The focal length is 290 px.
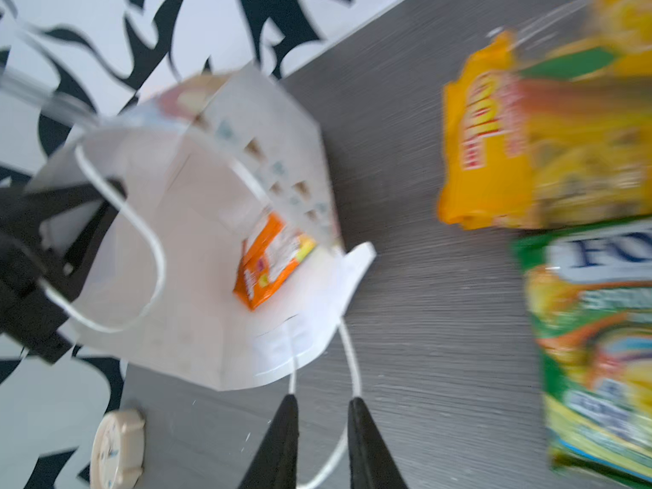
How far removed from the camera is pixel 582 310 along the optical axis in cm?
17.8

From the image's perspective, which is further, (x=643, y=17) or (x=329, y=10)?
(x=329, y=10)

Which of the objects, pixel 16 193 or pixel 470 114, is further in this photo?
pixel 470 114

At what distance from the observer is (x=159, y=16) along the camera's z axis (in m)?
0.438

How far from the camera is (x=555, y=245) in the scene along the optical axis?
0.196 m

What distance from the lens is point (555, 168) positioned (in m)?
0.183

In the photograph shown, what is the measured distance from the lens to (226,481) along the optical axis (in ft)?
1.174

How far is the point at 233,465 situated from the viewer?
0.358m

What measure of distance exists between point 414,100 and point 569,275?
22.3 centimetres

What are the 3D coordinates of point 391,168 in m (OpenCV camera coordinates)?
(0.072, -0.078, 0.318)

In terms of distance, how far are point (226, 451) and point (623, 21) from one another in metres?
0.525

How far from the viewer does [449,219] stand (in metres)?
0.234

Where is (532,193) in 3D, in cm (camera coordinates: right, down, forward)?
(13.5, -3.1, 18.9)

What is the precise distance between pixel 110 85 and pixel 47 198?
55.6cm

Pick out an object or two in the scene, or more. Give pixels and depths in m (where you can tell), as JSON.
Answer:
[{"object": "white cartoon-print paper bag", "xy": [206, 335]}, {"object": "small glossy orange packet", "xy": [273, 259], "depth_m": 0.330}, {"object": "green packet", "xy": [640, 343], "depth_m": 0.159}]

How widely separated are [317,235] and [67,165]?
158 millimetres

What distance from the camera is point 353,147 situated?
35.9 centimetres
